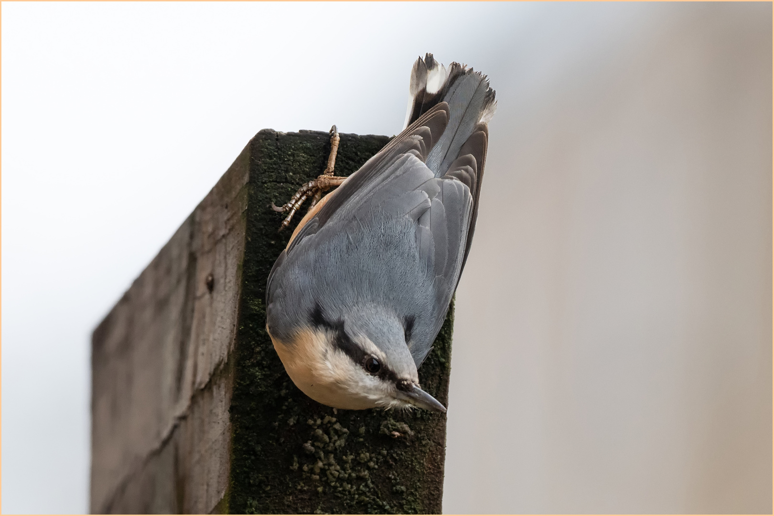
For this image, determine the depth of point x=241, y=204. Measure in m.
0.36 m.
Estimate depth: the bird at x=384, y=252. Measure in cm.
32 cm.
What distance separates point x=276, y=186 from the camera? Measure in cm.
36 cm.
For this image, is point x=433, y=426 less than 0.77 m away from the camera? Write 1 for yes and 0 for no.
1
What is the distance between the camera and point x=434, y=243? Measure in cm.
33 cm.
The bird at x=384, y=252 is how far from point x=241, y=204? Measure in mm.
66 mm.
